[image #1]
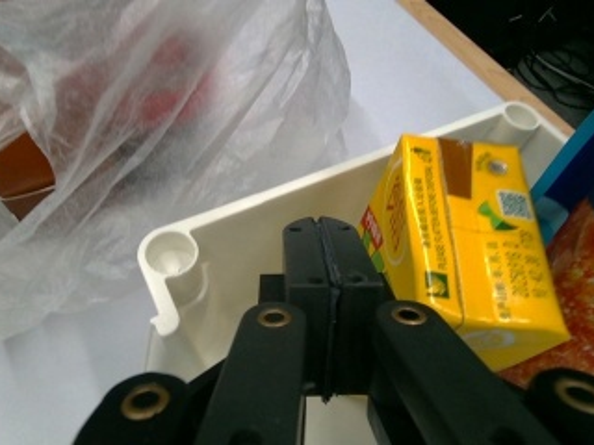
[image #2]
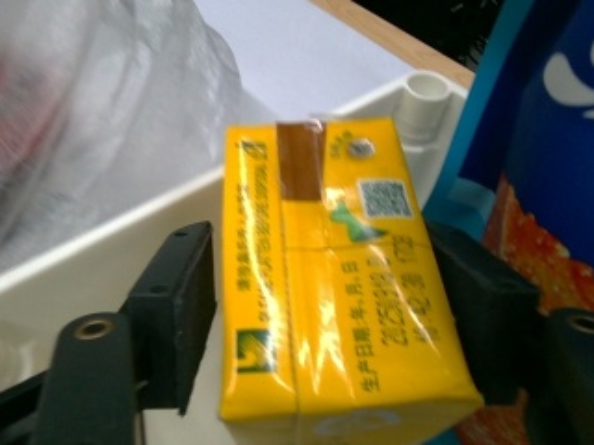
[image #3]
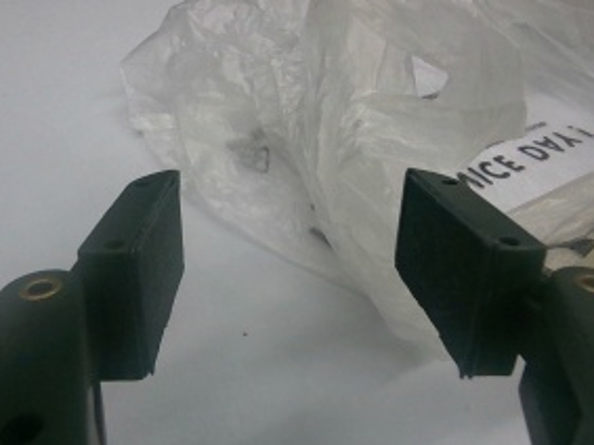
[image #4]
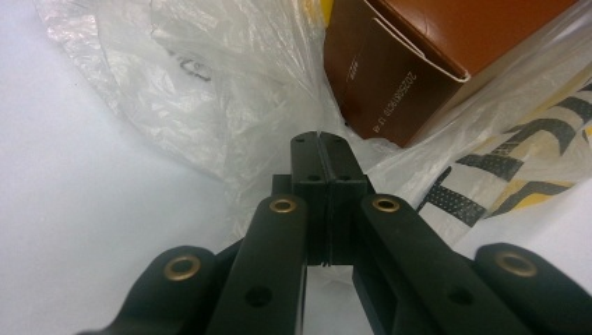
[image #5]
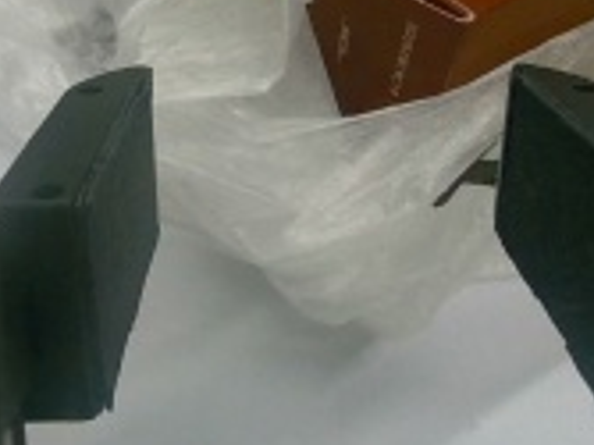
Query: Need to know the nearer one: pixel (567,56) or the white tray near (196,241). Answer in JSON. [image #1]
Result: {"answer": "white tray near (196,241)"}
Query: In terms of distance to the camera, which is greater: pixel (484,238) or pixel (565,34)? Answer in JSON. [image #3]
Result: {"answer": "pixel (565,34)"}
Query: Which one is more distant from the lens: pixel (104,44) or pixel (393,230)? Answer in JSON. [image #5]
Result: {"answer": "pixel (104,44)"}
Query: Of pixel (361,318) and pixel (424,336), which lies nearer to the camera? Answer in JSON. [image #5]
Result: {"answer": "pixel (361,318)"}
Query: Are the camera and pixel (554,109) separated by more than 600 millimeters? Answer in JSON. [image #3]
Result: {"answer": false}
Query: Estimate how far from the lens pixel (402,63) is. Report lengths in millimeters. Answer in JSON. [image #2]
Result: {"answer_mm": 316}
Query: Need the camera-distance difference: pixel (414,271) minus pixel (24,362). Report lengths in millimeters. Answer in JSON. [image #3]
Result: {"answer_mm": 46}
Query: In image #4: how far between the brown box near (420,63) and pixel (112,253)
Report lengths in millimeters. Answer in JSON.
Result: {"answer_mm": 118}
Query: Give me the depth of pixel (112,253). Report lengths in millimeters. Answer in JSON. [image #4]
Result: {"answer_mm": 107}
